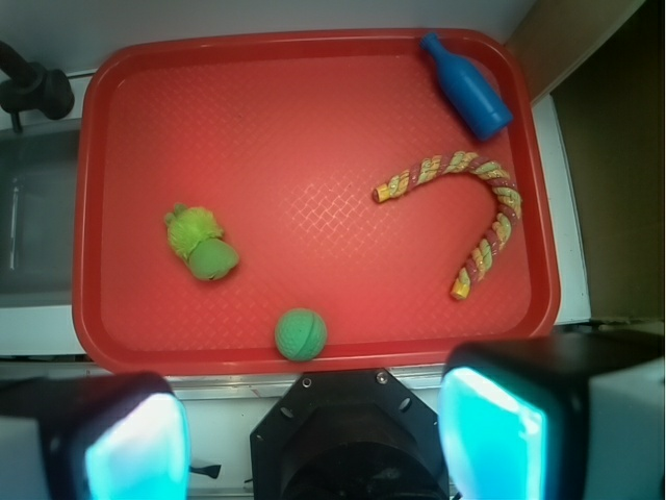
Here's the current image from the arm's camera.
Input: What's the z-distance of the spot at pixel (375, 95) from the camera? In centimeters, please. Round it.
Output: ~33 centimeters
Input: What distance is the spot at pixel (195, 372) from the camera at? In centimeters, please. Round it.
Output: ~28 centimeters
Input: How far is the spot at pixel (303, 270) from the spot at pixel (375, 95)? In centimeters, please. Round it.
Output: ~18 centimeters
